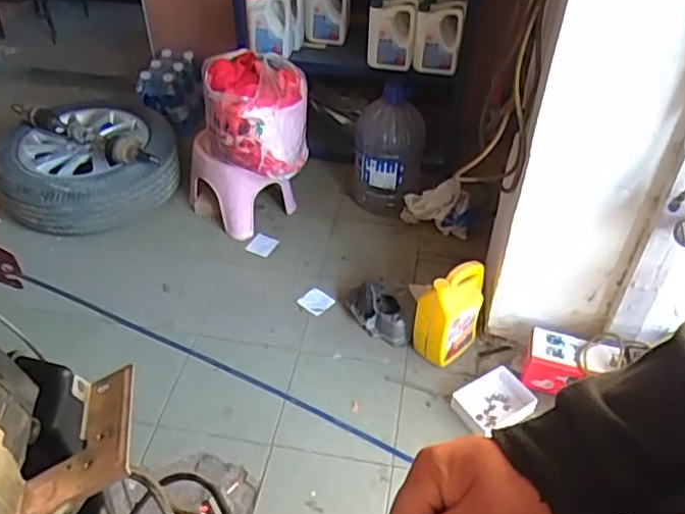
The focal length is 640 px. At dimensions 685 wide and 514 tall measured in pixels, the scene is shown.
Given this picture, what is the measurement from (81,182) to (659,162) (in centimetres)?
163.6

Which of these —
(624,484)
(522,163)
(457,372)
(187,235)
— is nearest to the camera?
(624,484)

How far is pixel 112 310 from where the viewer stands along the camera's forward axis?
74.63 inches

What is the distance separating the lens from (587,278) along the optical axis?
5.480 ft

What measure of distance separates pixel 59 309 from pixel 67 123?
696 mm

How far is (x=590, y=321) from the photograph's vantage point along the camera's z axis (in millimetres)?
1742

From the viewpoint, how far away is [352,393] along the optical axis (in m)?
1.714

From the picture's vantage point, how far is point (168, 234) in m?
2.079

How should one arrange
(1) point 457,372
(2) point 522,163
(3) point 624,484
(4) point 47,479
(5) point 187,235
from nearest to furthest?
(3) point 624,484, (4) point 47,479, (2) point 522,163, (1) point 457,372, (5) point 187,235

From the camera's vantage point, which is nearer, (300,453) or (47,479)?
(47,479)

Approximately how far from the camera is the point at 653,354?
0.416 m

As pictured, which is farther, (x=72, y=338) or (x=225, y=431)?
(x=72, y=338)

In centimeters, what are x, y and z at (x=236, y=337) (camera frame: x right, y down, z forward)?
(-30.5, 23.1, 184.6)

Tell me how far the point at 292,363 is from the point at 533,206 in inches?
30.31

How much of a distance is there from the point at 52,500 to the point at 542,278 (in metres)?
1.416

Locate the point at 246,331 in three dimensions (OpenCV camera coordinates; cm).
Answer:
(-28.1, 21.8, 186.1)

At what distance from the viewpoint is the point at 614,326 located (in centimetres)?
166.9

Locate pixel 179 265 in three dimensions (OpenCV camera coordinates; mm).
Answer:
(-516, 28, 2026)

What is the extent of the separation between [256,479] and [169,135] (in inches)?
51.24

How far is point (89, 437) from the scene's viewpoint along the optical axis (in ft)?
1.842

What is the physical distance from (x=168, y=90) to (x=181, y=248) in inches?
28.49

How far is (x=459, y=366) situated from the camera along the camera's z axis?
1.799 metres
